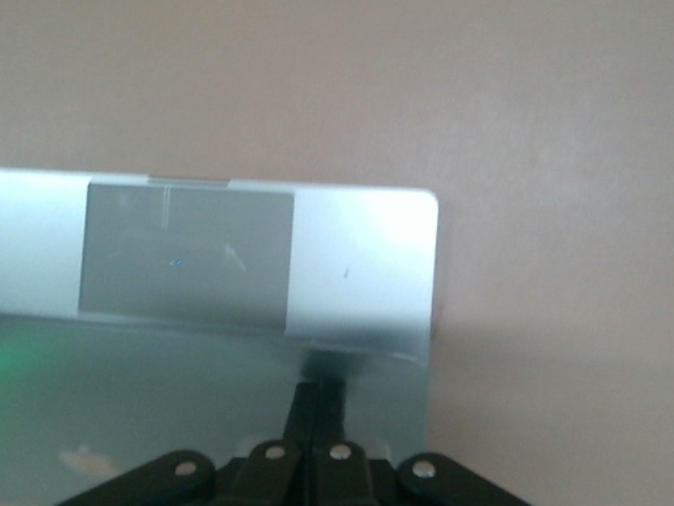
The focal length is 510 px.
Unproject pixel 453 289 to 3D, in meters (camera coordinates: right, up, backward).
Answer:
(0.067, -0.021, -0.293)

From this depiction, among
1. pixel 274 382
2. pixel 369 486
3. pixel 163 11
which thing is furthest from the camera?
pixel 163 11

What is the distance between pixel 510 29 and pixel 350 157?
119 mm

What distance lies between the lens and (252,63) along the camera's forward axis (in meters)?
0.313

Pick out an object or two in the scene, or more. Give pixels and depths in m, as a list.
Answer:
- trackpad (186,249): 0.310 m

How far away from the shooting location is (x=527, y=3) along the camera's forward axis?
0.933 feet

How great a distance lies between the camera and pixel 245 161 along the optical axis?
0.314m

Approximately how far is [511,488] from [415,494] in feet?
0.710

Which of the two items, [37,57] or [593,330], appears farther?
[37,57]

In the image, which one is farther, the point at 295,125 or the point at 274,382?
the point at 295,125

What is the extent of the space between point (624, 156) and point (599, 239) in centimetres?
4.9

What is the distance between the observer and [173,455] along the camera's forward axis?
0.384 ft

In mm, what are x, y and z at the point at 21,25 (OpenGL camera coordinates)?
(-211, 152, -341)

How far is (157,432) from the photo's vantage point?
219 millimetres

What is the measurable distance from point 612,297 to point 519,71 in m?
0.138

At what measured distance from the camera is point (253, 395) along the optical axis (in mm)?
202

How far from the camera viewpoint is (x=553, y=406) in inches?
11.17

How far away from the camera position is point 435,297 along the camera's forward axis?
0.295m
